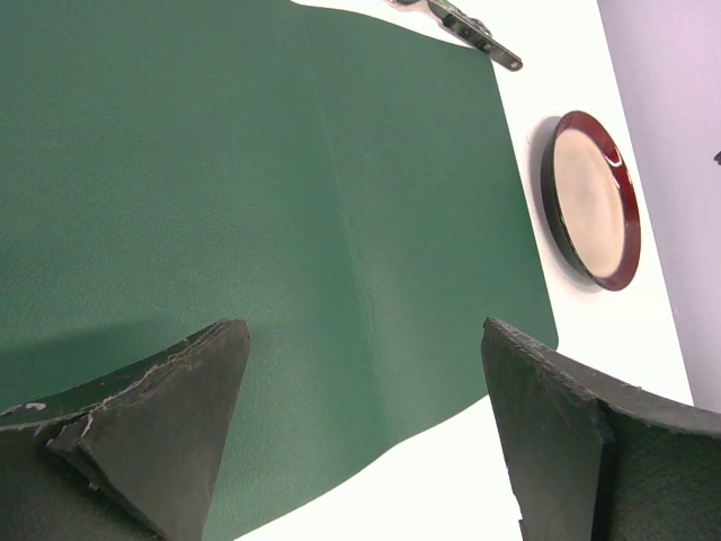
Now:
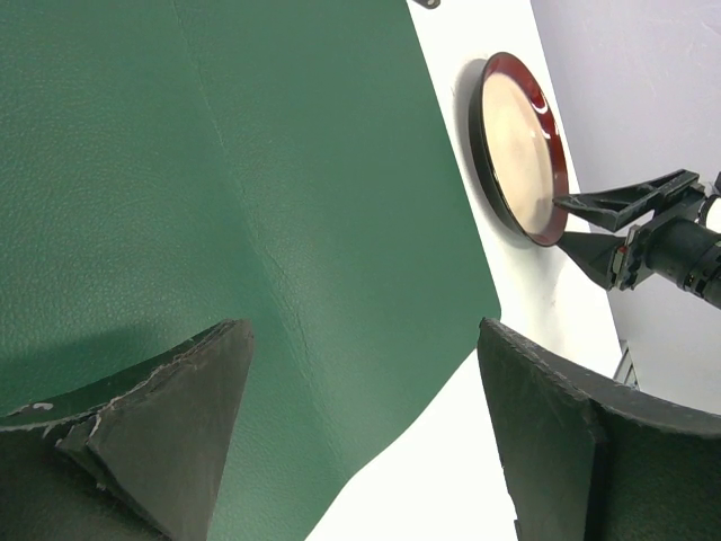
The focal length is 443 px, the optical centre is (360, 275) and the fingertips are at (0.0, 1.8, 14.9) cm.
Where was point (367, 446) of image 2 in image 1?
[414, 422]
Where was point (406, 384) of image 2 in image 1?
[454, 381]
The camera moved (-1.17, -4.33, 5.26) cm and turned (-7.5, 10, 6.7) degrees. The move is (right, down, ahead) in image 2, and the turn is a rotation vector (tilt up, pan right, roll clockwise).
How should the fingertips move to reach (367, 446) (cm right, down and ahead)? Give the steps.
Match in image 1: (414, 422)
Lens distortion: small
Corrected for the turn = (414, 422) rotated by (7.5, -10, -6.7) degrees = (349, 356)
Parallax in y = 356 - 446 = -90 px
Pixels from centre = 356 - 275 = 81 px
Depth = (focal length · move down - pixels from centre · move ahead) / parallax = (443 · (-4.33) - 81 · 5.26) / (-90) = (-1918.19 - 426.06) / (-90) = -2344.25 / (-90) = 26.0 cm
Right of the camera = (x - centre x) · depth / focal length = (367 - 360) · 26.0 / 443 = 0.4 cm
Down from the camera = (y - centre y) · depth / focal length = (446 - 275) · 26.0 / 443 = 10.0 cm
Offset = (right, down, depth) - fingertips = (0.4, 10.0, 26.0) - (0.0, 1.8, 14.9) = (0.4, 8.2, 11.1) cm
Between the fingers? no
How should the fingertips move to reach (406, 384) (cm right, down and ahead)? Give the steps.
Match in image 1: (454, 381)
Lens distortion: small
Corrected for the turn = (454, 381) rotated by (7.5, -10, -6.7) degrees = (382, 313)
Parallax in y = 313 - 384 = -71 px
Pixels from centre = 313 - 275 = 38 px
Depth = (focal length · move down - pixels from centre · move ahead) / parallax = (443 · (-4.33) - 38 · 5.26) / (-71) = (-1918.19 - 199.88) / (-71) = -2118.07 / (-71) = 29.8 cm
Right of the camera = (x - centre x) · depth / focal length = (406 - 360) · 29.8 / 443 = 3.1 cm
Down from the camera = (y - centre y) · depth / focal length = (384 - 275) · 29.8 / 443 = 7.3 cm
Offset = (right, down, depth) - fingertips = (3.1, 7.3, 29.8) - (0.0, 1.8, 14.9) = (3.1, 5.5, 14.9) cm
Between the fingers? no
